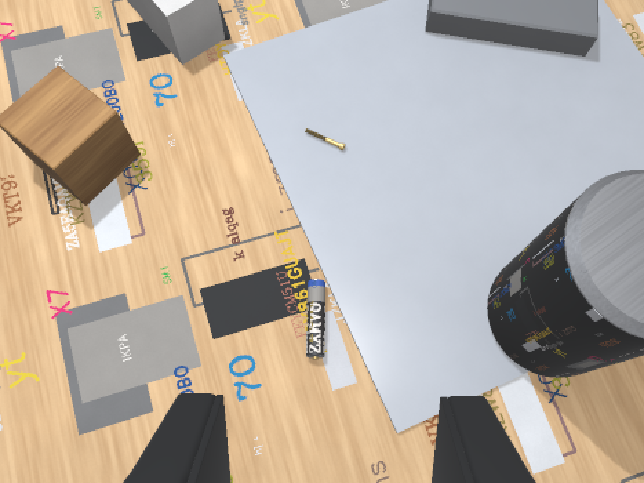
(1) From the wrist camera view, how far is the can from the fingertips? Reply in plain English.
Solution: It's 0.162 m.
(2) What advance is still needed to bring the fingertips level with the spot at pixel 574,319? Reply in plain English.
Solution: About 0.126 m along the axis.
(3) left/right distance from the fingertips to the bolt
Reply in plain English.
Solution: About 0.006 m left, I think.
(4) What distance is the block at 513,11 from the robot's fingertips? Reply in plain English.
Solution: Around 0.353 m, I'd say.
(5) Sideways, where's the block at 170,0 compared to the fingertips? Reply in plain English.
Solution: Around 0.097 m left.
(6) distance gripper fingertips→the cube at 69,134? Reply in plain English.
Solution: My estimate: 0.264 m.
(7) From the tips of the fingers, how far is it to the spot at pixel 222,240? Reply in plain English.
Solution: The fingertips are 0.246 m from the spot at pixel 222,240.
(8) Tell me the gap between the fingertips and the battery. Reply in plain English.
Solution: Something like 0.209 m.
